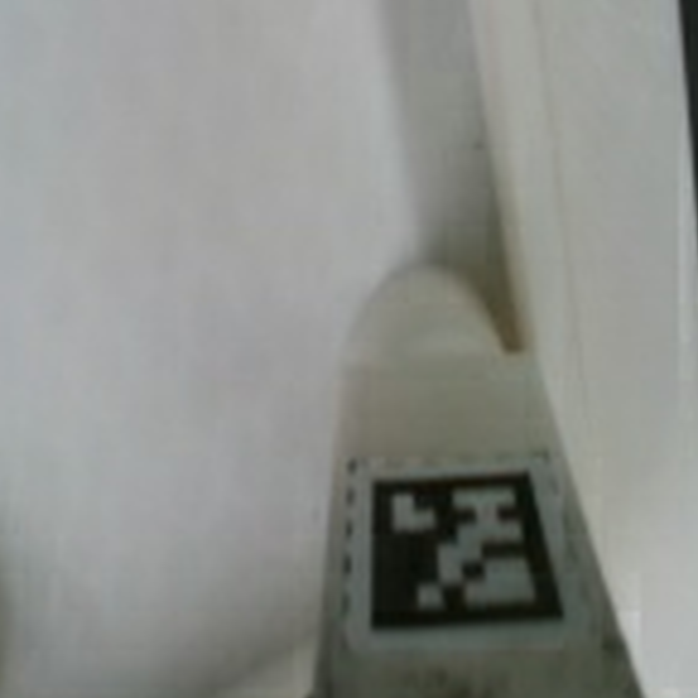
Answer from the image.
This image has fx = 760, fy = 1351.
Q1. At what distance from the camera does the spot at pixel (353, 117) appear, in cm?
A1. ~13.5 centimeters

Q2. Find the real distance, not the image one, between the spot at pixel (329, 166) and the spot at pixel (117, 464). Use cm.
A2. ~5.0 centimeters

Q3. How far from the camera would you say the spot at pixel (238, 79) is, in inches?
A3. ~5.3 inches

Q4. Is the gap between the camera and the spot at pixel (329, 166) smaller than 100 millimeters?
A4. nope

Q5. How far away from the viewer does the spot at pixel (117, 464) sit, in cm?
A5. ~14.5 centimeters

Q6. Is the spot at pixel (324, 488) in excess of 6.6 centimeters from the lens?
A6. yep

